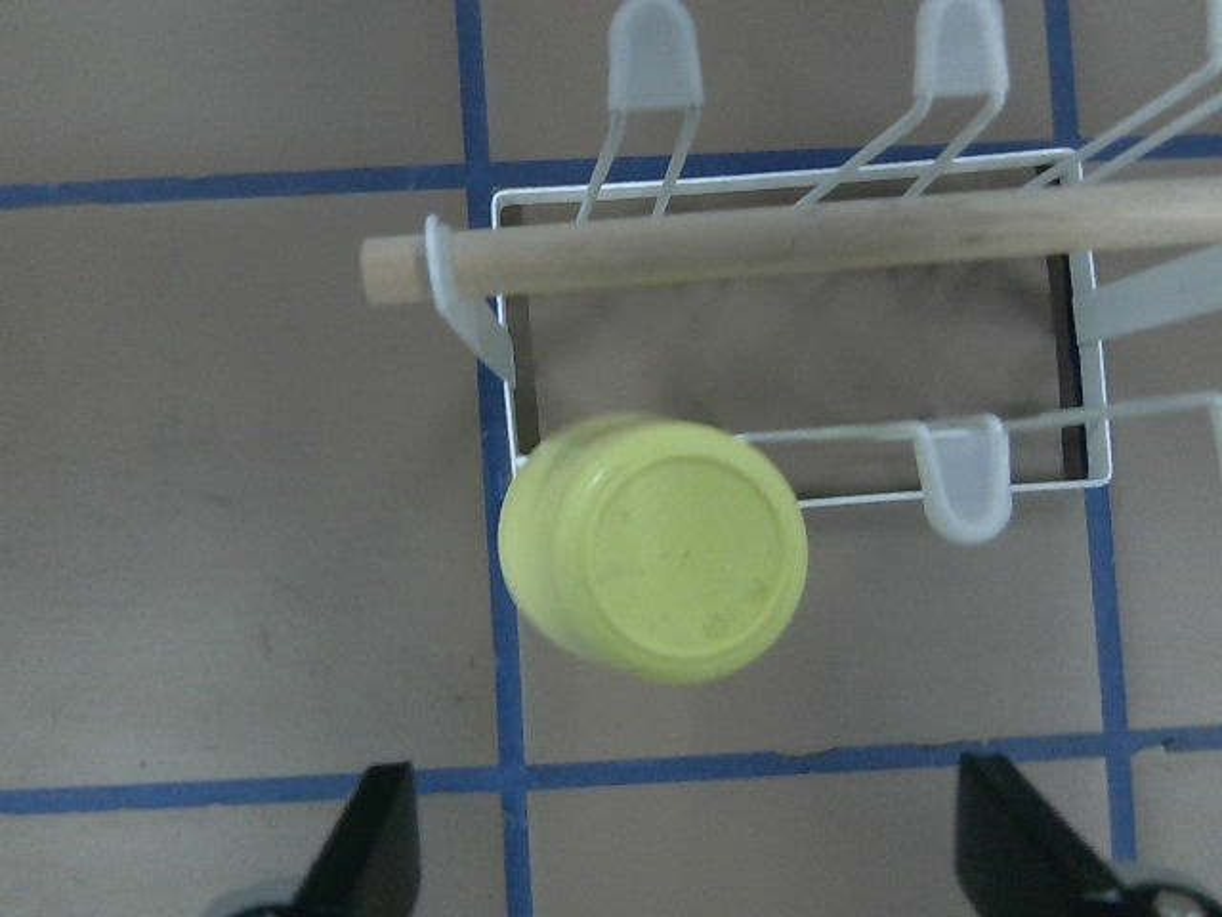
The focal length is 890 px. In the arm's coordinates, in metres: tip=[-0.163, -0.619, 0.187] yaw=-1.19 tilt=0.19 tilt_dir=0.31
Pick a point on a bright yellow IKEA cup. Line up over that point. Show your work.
Bright yellow IKEA cup: at (655, 535)
Spot straight below the gripper: (642, 645)
Offset right in the image: about -0.001 m
Offset up in the image: about 0.043 m
Image right, in the arm's axes = (cos(yaw), sin(yaw)) = (cos(-1.19), sin(-1.19)) = (0.372, -0.928)
Image up, in the arm's axes = (-sin(yaw), cos(yaw)) = (0.928, 0.372)
Move = offset right * image right + offset up * image up = -0.001 * (0.372, -0.928) + 0.043 * (0.928, 0.372) = (0.040, 0.017) m
New position = tip + move = (-0.163, -0.619) + (0.040, 0.017) = (-0.123, -0.602) m
Length of the move = sqrt(0.040^2 + 0.017^2) = 0.043 m
Lined up already (within 0.02 m)? 0.043 >= 0.02, so no
